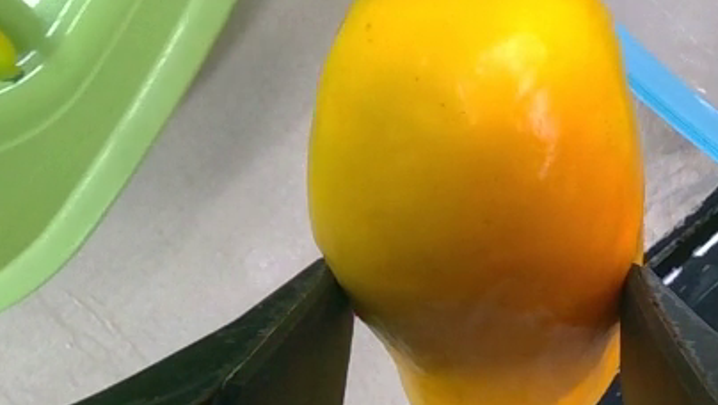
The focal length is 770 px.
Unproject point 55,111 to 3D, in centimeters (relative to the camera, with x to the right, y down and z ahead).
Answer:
(-8.5, -2.7, 24.1)

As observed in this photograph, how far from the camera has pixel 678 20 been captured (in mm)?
256

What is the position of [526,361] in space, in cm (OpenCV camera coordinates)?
(3.0, 2.9, 13.8)

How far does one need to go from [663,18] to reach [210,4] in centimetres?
16.6

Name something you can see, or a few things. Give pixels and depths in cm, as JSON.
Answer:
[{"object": "orange-yellow fruit", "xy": [473, 166], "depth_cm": 11.4}, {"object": "green tray", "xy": [29, 199], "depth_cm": 21.4}]

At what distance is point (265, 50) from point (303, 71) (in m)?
0.013

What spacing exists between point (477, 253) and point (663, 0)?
0.581ft

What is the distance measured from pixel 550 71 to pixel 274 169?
17.0 centimetres

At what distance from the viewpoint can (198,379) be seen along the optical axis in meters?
0.094

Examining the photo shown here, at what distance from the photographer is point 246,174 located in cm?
27.1

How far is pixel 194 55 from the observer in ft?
0.562

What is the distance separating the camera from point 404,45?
0.113m

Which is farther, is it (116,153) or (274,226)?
(274,226)

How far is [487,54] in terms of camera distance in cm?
10.9

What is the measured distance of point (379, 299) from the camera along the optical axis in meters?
0.134

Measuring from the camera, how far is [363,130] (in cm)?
11.9

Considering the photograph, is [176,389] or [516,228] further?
[516,228]

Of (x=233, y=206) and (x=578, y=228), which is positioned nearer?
(x=578, y=228)
